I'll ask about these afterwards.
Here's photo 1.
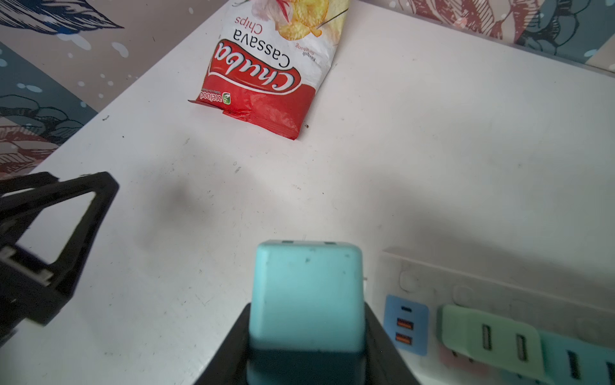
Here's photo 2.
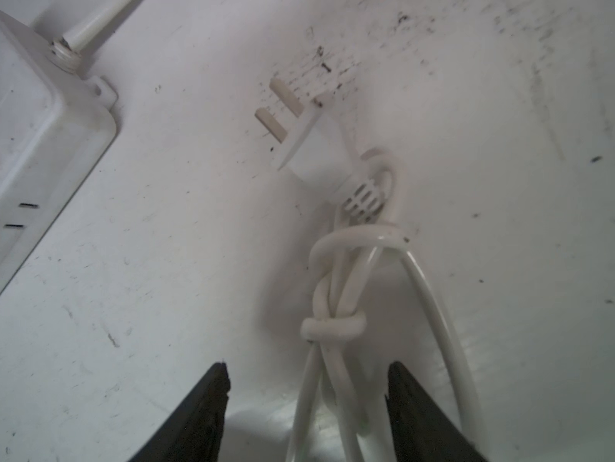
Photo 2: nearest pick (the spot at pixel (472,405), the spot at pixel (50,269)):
the spot at pixel (472,405)
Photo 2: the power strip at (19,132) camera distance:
115 millimetres
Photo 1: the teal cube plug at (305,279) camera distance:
75 millimetres
